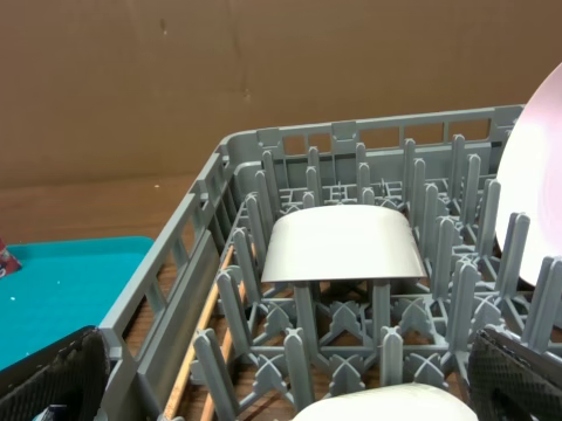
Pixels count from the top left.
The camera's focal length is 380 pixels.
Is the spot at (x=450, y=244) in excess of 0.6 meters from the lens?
no
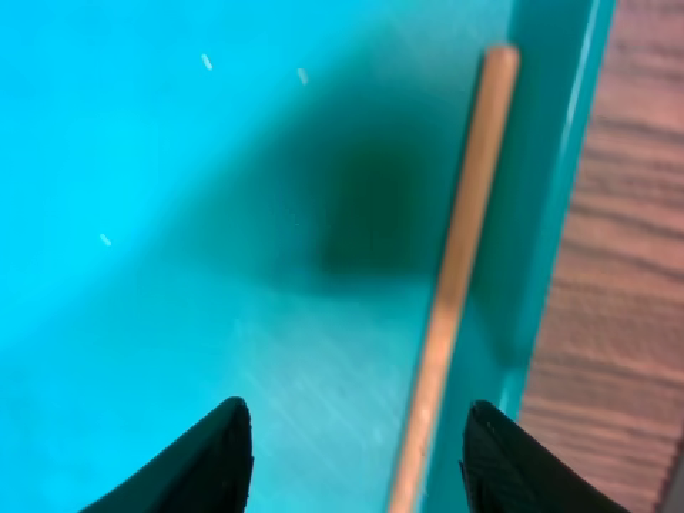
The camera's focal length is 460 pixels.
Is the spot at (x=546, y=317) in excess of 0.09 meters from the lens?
yes
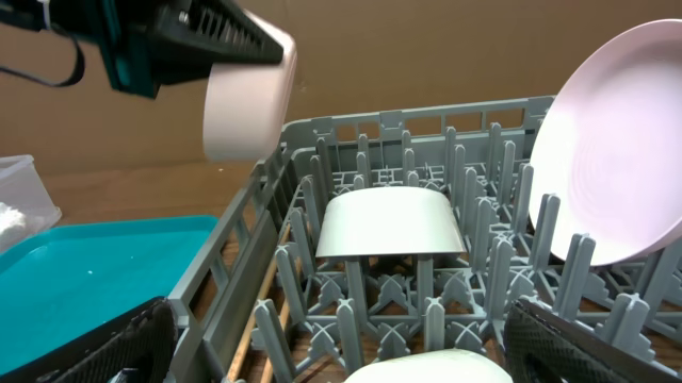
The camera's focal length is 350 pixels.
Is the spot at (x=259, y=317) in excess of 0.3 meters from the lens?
no
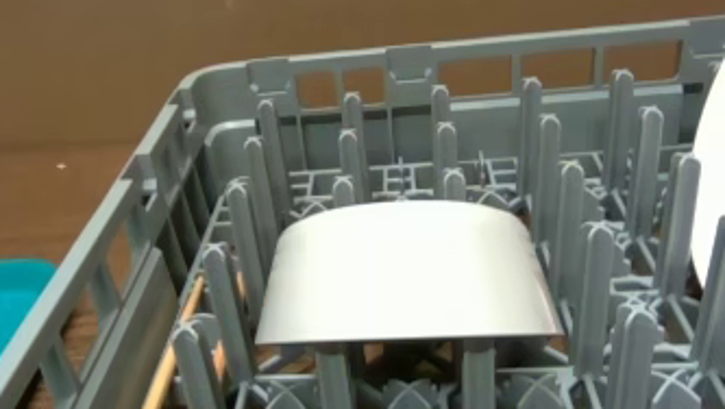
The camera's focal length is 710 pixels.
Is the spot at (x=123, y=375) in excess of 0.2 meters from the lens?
yes
